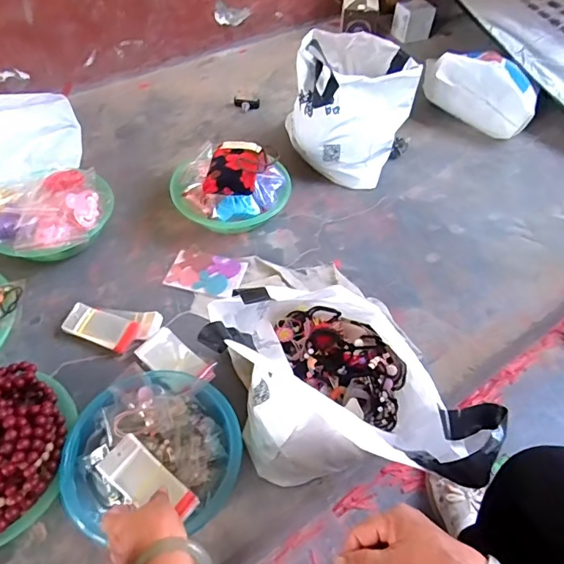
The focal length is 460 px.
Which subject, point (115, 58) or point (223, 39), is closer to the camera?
point (115, 58)

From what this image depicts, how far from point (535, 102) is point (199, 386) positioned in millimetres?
1163

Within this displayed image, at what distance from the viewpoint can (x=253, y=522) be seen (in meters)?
0.638

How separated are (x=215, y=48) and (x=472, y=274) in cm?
108.2

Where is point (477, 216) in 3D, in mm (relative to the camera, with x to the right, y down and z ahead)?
(434, -146, 1031)

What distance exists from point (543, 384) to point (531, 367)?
1.63 inches

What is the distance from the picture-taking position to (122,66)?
1329 mm

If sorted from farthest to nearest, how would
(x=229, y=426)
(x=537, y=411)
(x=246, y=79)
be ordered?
1. (x=246, y=79)
2. (x=537, y=411)
3. (x=229, y=426)

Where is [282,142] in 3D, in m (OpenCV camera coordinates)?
(0.001, -0.351, 1.166)

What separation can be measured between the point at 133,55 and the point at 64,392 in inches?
41.45

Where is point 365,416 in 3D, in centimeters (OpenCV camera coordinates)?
(11.7, 19.0, 65.5)

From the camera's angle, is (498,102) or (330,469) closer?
(330,469)

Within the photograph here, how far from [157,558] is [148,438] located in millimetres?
216

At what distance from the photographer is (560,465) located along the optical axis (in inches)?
16.82

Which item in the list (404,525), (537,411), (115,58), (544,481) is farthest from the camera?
(115,58)

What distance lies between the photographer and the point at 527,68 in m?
1.299

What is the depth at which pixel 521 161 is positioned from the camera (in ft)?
3.763

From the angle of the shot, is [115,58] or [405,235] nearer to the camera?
[405,235]

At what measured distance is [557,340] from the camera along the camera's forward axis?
1055 mm

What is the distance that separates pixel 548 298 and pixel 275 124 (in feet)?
2.540

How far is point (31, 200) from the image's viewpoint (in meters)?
0.862

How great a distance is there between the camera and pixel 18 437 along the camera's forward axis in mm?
570

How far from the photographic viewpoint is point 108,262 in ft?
2.962
